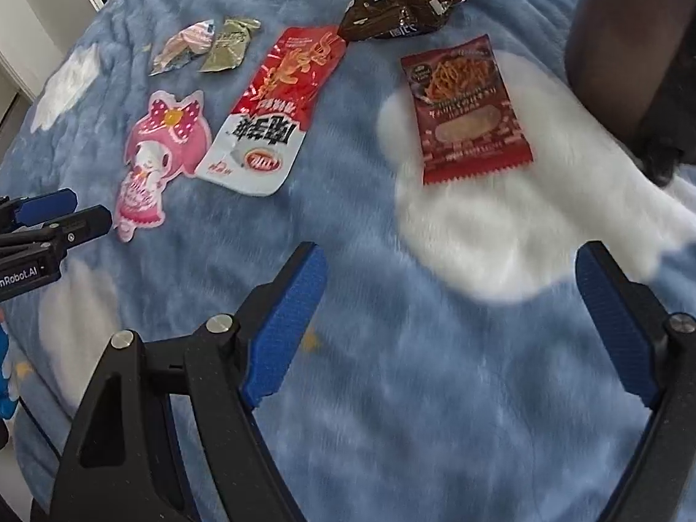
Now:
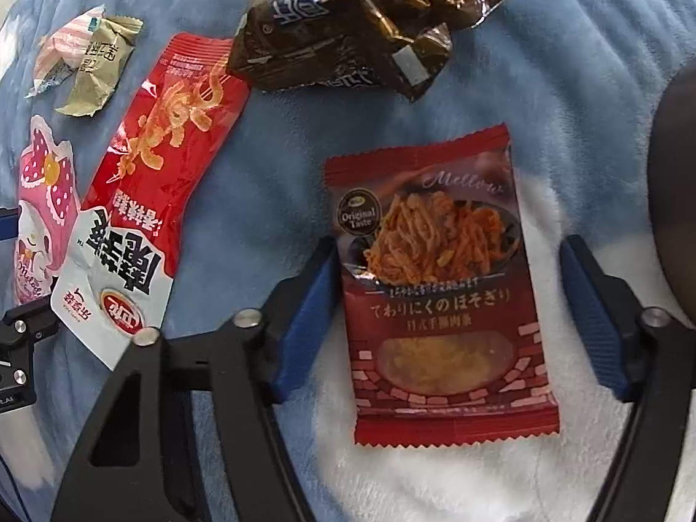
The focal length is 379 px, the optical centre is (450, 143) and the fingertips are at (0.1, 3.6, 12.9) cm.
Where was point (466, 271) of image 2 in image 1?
[474, 86]
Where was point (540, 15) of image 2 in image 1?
out of view
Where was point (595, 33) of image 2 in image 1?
[524, 1]
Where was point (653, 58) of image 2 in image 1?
[562, 12]
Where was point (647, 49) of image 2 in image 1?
[558, 8]
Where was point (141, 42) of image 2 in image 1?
[258, 34]
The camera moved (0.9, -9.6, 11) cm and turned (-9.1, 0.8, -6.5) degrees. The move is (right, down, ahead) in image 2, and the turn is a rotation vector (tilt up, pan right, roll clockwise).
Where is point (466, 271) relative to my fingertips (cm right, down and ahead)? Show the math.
In image 1: (474, 86)
Lens distortion: small
With the camera's turn undone = (474, 86) rotated by (9.1, -0.8, 6.5) degrees = (480, 26)
Shift in y = 26 - 271 = -245 px
Pixels from centre = 26 - 143 = -117 px
Depth = (focal length * move down - pixels from centre * move ahead) / shift = (379 * (-9.6) - (-117) * 11) / (-245) = (-3638.4 - (-1287)) / (-245) = -2351.4 / (-245) = 9.6 cm
Right of the camera ≈ 0.4 cm
Down from the camera ≈ 3.4 cm
Offset = (right, down, depth) - fingertips = (0.4, 3.4, 9.6) - (0.1, 3.6, 12.9) = (0.3, -0.2, -3.3) cm
Between the fingers? maybe
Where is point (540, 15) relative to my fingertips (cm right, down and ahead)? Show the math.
In image 1: out of view, so can't triangulate
Depth by eye ≈ 13.5 cm
Right of the camera ≈ 3.4 cm
Down from the camera ≈ -4.9 cm
Offset = (right, down, depth) - fingertips = (3.4, -4.9, 13.5) - (0.1, 3.6, 12.9) = (3.3, -8.5, 0.6) cm
Between the fingers? no
